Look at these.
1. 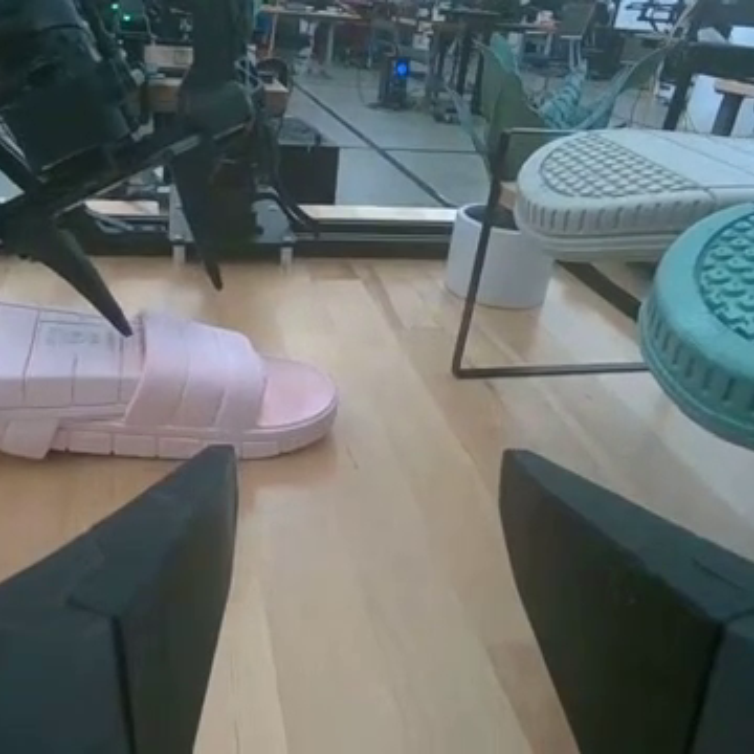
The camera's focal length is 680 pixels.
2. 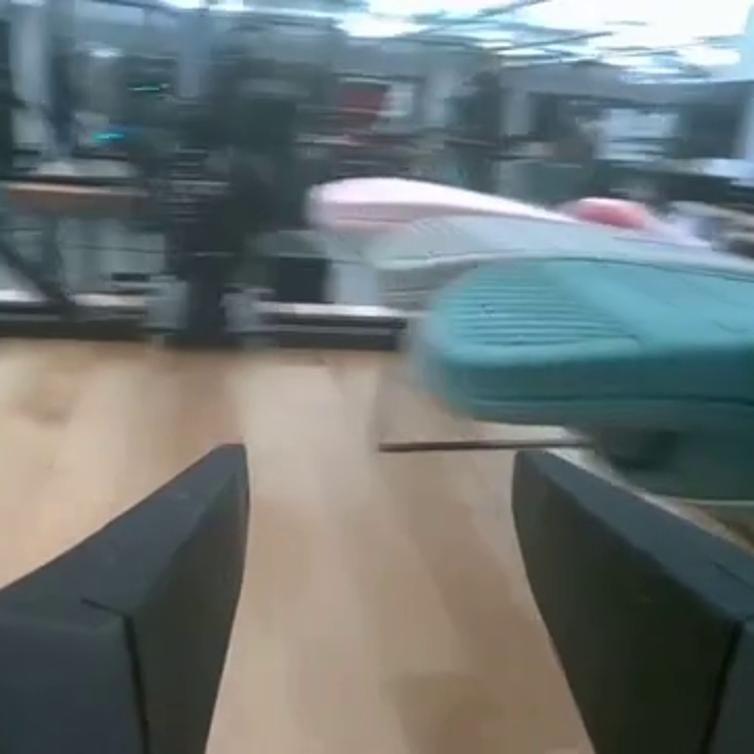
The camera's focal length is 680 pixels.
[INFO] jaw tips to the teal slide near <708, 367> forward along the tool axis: 6.0 cm
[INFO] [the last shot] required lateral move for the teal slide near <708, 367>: right
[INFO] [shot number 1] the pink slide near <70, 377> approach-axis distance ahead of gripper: 24.5 cm
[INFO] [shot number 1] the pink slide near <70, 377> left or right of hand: left
